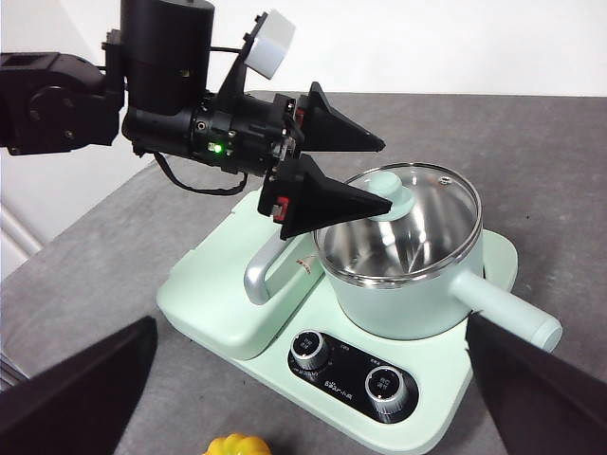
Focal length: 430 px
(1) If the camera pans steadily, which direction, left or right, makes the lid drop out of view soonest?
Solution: left
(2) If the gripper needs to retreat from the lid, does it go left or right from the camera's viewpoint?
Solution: left
